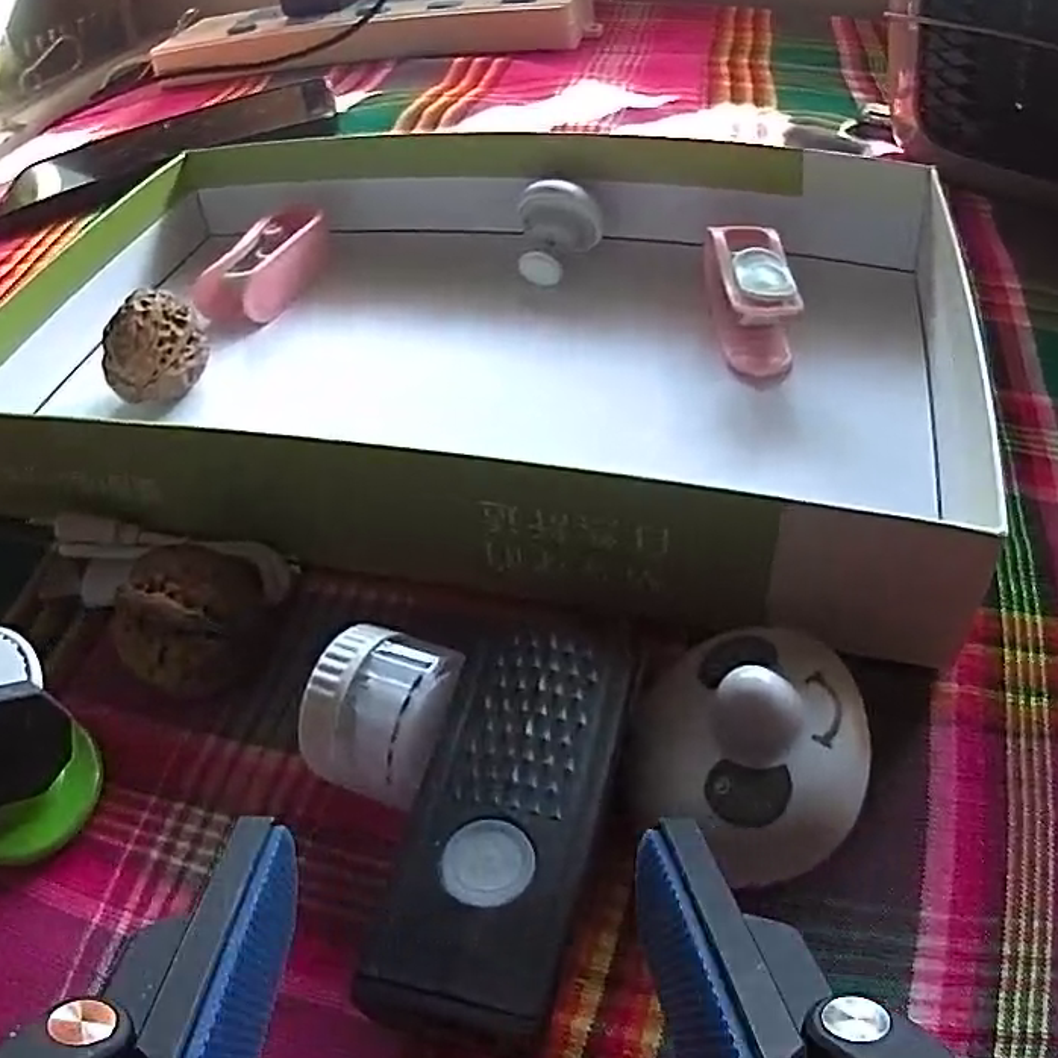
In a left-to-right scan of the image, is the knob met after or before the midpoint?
after

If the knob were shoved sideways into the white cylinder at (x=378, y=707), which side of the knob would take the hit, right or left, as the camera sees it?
left

